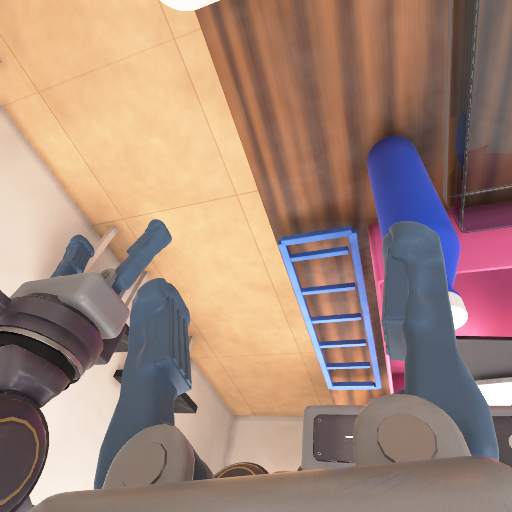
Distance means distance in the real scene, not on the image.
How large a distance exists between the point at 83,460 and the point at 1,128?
1.436 metres

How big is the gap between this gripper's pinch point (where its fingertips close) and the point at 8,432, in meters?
0.158

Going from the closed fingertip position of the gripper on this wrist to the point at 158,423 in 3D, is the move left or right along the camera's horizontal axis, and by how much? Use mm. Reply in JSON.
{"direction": "left", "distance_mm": 31}

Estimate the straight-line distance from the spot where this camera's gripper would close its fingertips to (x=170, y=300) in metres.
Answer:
0.039

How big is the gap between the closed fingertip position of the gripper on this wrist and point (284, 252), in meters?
0.477

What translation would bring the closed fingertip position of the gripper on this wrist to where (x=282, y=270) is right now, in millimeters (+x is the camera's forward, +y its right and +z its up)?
(1592, 127, -67)

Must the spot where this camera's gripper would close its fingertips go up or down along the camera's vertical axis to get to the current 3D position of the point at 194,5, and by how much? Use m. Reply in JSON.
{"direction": "up", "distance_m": 0.196}

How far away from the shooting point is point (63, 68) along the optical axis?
1.216 meters

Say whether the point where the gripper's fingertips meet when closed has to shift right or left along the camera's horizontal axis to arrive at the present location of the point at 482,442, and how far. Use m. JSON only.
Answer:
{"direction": "right", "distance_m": 0.029}

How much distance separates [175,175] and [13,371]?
1.339 metres

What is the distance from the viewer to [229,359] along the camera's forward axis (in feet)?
7.738

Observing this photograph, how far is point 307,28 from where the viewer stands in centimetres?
40.6

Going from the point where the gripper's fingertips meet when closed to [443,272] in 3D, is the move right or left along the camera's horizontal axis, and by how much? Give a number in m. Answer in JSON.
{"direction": "right", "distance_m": 0.042}

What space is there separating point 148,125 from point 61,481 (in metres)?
1.477

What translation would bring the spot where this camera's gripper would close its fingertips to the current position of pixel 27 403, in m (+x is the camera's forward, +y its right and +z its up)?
(0.061, -0.133, -0.074)

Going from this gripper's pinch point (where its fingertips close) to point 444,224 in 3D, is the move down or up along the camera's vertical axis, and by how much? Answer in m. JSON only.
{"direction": "up", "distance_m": 0.037}

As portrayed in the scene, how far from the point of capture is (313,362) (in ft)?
7.298

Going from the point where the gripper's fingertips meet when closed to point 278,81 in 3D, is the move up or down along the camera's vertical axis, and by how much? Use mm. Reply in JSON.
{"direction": "up", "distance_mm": 241}

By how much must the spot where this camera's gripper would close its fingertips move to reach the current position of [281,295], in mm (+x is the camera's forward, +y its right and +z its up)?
(1717, 132, -209)

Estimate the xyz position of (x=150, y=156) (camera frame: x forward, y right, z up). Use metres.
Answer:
(1.398, -0.439, 0.414)
